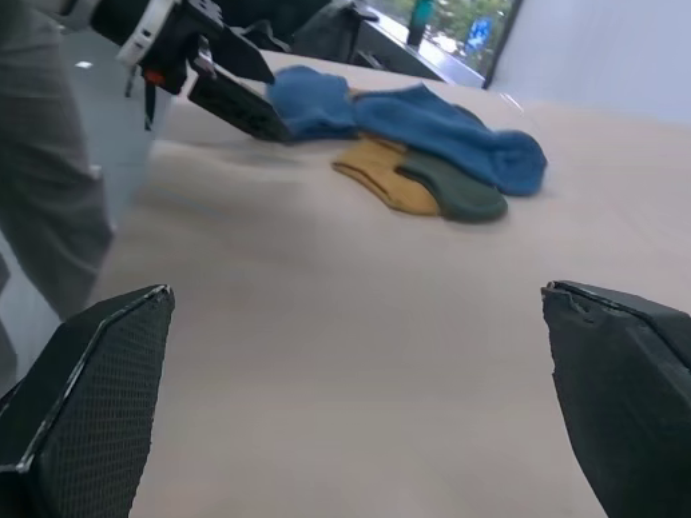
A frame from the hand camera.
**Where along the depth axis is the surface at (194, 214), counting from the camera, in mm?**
316 mm

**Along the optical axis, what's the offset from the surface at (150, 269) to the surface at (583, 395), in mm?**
-183 mm

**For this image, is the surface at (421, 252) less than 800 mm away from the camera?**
yes

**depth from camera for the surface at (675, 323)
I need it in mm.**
76 mm

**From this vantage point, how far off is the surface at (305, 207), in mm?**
354 mm

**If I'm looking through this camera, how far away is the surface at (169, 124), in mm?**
409 mm

